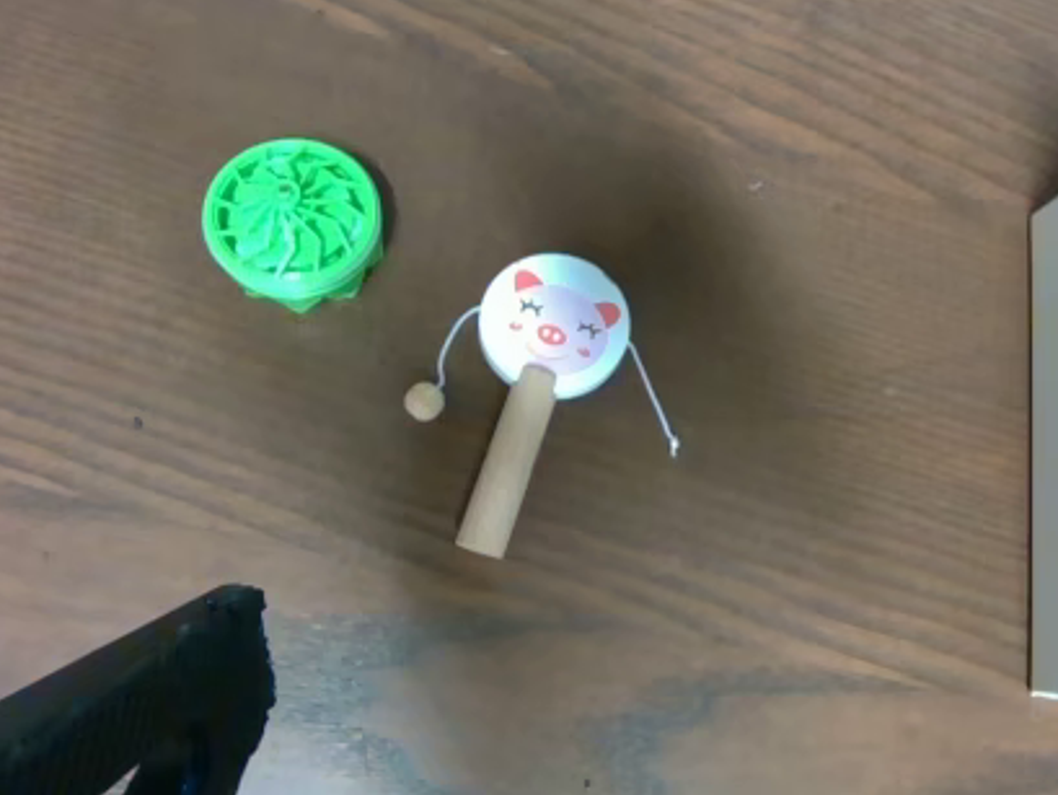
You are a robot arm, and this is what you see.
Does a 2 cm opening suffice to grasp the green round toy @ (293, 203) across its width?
No.
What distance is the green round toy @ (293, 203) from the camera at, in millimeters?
Close to 252 mm.
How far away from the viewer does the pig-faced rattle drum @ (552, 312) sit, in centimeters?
Somewhere near 27.8 cm.
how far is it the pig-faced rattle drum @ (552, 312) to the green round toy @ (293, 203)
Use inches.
About 3.4 in, straight-line.
